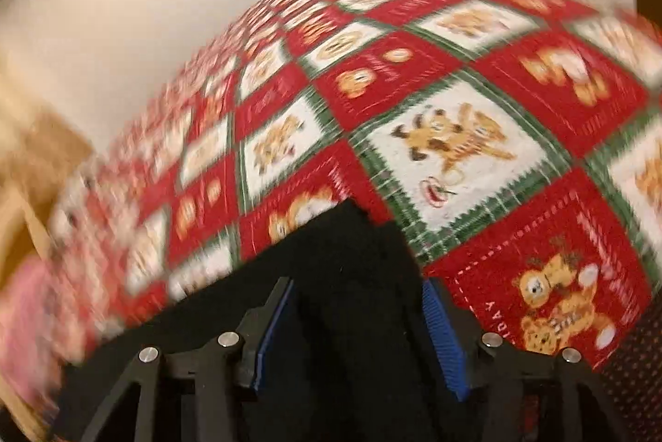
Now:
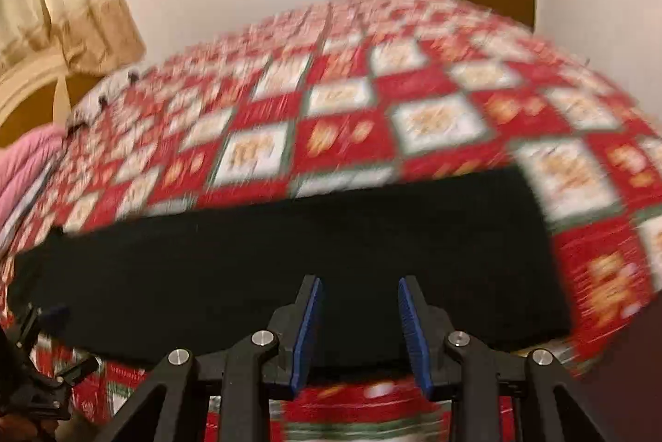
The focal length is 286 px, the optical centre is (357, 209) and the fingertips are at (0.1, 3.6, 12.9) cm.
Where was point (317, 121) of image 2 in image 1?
[185, 193]
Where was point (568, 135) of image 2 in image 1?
[447, 75]
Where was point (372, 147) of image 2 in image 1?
[221, 209]
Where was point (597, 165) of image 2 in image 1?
[504, 102]
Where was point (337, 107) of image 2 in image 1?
[201, 166]
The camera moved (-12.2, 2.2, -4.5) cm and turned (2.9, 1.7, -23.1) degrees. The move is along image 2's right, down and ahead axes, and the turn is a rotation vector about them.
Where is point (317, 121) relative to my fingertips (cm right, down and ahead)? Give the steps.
Match in image 1: (185, 193)
Lens distortion: too large to triangulate
Depth by eye ≈ 30.0 cm
Right of the camera ≈ -4.3 cm
Down from the camera ≈ -9.6 cm
From the fingertips = (right, down, depth) - fingertips = (-4.3, -9.6, 30.0) - (0.1, 3.6, 12.9) = (-4.4, -13.2, 17.1) cm
Between the fingers? no
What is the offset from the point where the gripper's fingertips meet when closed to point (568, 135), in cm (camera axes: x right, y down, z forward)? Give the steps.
Match in image 1: (447, 75)
Lens distortion: too large to triangulate
Depth by eye ≈ 21.8 cm
Right of the camera ≈ 20.8 cm
Down from the camera ≈ -7.4 cm
From the fingertips = (right, down, depth) - fingertips = (20.8, -7.4, 21.8) - (0.1, 3.6, 12.9) = (20.7, -11.0, 8.9) cm
Between the fingers? no
